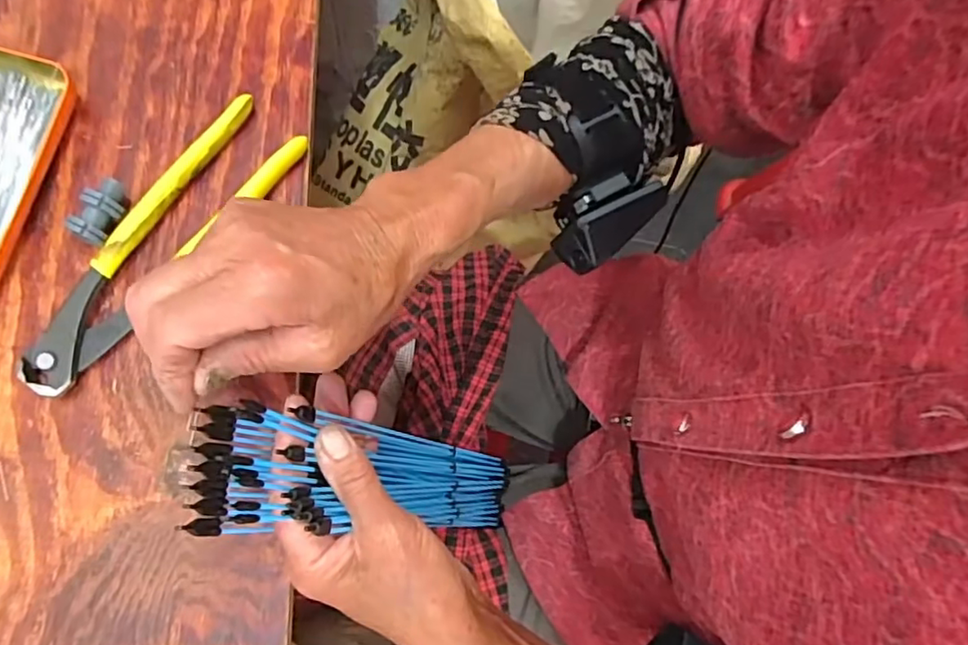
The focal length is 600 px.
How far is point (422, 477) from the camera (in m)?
0.381
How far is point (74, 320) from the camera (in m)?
0.336
